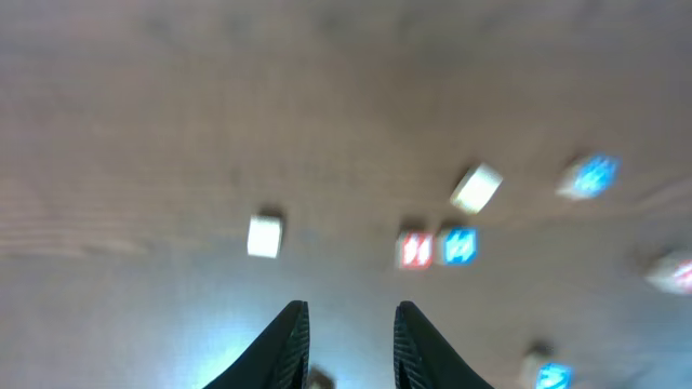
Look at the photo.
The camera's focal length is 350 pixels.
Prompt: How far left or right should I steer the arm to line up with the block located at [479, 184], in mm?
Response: 141 millimeters to the right, roughly.

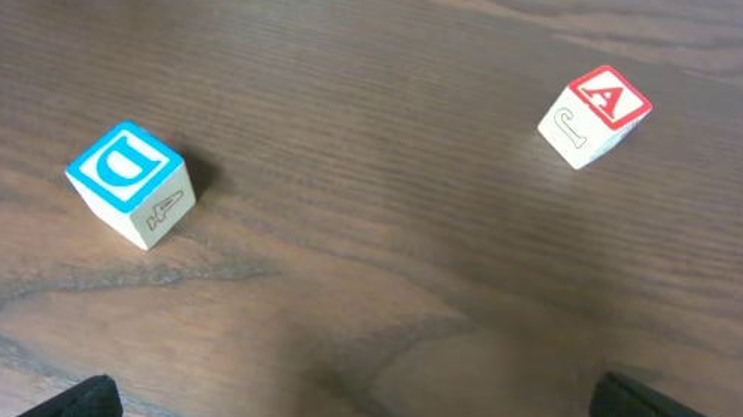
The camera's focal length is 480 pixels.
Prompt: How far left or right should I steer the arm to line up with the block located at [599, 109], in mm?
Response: 108 millimeters to the right, roughly.

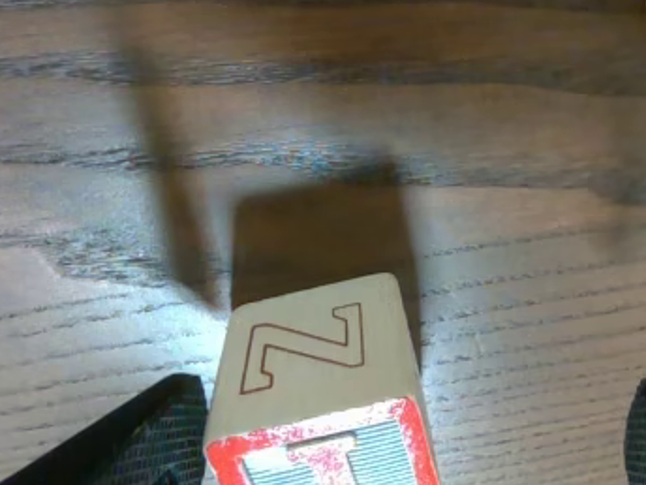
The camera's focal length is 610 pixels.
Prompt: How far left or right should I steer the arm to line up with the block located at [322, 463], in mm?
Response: 12 millimeters to the left, roughly.

